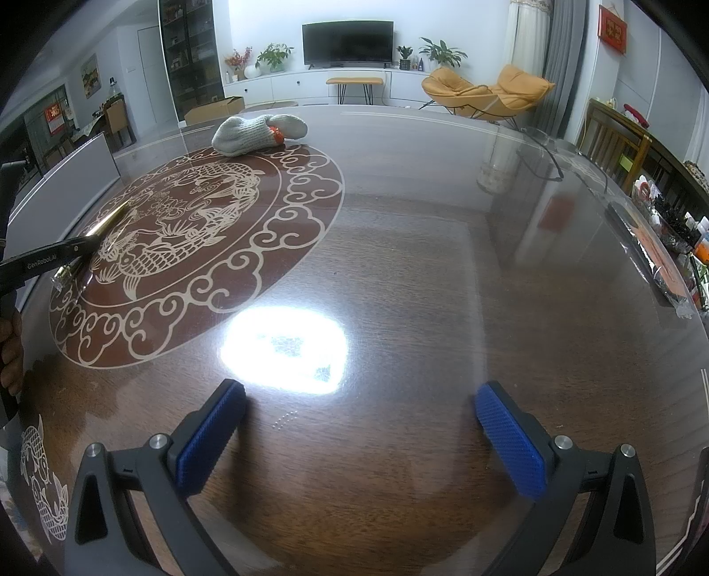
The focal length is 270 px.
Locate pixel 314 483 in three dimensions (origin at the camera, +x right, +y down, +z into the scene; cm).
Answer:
(-1.7, 7.0, 8.9)

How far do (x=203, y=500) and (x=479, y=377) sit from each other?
13.7cm

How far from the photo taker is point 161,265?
16.1cm

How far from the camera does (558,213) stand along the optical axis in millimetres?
203

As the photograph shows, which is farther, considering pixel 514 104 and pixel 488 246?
pixel 514 104

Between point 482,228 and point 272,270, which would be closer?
point 272,270

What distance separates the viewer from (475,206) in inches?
7.73

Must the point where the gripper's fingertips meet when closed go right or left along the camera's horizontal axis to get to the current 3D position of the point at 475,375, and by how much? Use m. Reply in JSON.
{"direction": "right", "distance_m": 0.054}

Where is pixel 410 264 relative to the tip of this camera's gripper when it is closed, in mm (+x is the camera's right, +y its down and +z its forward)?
(30, -60, 27)

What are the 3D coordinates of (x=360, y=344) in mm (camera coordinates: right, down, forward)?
(1, 19, 126)

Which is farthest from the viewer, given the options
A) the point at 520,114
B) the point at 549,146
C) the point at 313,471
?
the point at 520,114

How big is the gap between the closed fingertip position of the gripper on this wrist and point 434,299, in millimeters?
57

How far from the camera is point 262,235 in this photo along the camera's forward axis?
0.174 m

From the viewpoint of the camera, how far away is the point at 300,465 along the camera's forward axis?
0.093m

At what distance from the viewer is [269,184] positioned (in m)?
0.216

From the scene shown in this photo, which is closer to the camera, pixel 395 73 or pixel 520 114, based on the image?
pixel 520 114

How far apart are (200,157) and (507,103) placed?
1.897m

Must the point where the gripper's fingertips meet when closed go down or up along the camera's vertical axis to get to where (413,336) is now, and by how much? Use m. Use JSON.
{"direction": "up", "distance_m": 0.021}

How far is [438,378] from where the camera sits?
11.5 centimetres

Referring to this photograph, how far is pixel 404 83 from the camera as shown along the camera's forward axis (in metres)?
1.941

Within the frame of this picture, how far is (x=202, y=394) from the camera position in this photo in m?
0.109

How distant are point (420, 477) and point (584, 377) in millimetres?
109

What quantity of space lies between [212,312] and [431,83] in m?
2.078

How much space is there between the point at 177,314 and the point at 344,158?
20.8 centimetres

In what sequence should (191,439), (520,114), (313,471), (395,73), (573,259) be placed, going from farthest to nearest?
1. (395,73)
2. (520,114)
3. (573,259)
4. (313,471)
5. (191,439)

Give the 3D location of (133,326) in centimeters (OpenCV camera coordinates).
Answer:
(-14.4, 1.4, 13.0)

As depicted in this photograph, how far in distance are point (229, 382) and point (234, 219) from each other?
0.444ft
